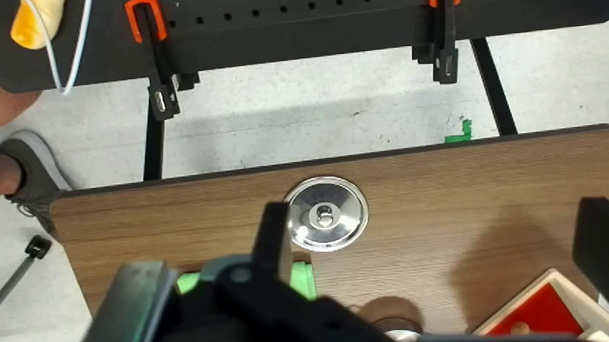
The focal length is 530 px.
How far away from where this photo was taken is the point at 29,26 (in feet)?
1.558

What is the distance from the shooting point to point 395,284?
2.097 feet

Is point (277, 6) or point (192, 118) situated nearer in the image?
point (277, 6)

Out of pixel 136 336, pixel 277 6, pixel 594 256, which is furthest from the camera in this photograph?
pixel 277 6

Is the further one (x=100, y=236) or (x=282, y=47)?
(x=100, y=236)

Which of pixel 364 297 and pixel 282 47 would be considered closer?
pixel 282 47

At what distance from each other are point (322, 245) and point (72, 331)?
1.238 meters

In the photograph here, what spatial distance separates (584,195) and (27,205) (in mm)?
1219

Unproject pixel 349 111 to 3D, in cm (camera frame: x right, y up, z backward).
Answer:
(10.3, 13.6, -118.5)

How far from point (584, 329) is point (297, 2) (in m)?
0.476

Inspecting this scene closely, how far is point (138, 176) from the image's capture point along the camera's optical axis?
4.345ft

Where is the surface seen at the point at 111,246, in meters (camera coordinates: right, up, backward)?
(-0.213, -0.084, -0.610)

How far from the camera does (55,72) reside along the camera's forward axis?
496 mm

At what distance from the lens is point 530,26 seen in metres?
0.484

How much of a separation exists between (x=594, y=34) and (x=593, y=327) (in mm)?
824

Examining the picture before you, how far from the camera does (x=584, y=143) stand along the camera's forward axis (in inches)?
21.49

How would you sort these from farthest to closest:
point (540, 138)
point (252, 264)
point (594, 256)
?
point (540, 138)
point (594, 256)
point (252, 264)

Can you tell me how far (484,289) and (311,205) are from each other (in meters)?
0.252

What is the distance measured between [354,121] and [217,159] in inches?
13.09

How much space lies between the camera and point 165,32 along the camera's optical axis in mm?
483

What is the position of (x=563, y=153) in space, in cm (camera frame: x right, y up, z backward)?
(28.1, 1.9, -55.2)

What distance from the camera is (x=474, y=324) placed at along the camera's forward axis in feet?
2.189

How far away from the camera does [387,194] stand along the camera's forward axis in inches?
22.55
